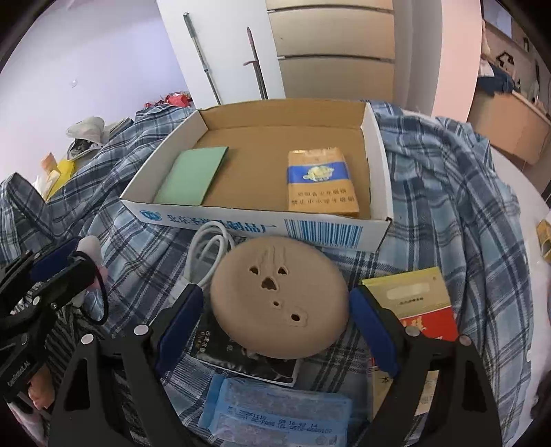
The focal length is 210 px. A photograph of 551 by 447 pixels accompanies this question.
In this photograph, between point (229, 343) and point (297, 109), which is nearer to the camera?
point (229, 343)

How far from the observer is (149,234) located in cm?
19.5

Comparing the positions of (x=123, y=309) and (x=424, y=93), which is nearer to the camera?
(x=123, y=309)

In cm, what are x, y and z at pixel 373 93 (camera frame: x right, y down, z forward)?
(44.9, -61.9, 73.9)

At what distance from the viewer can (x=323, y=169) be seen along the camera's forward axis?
0.568ft

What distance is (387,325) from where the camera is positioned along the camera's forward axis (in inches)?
2.85

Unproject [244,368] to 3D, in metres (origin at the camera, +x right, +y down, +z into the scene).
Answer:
(-0.016, 0.076, 0.097)

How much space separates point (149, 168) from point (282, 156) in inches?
6.09

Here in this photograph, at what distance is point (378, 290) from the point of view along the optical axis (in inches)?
4.32

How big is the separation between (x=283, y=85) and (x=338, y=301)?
1.03 m

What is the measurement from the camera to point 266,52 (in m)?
1.05

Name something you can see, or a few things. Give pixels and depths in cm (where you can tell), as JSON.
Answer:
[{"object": "red-yellow pack", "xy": [413, 303], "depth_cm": 9.7}, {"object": "blue tissue packet", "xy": [276, 413]}, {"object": "round tan soft disc", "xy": [293, 268], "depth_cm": 12.1}, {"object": "black booklet", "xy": [241, 358], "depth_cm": 10.1}, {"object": "yellow-blue pack", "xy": [320, 182], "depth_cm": 16.3}]

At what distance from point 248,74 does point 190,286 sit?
1.63 meters

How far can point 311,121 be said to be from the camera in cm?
24.7

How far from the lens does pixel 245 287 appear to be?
10.9 centimetres

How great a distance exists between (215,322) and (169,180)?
0.599ft

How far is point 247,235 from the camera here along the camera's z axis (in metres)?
0.16
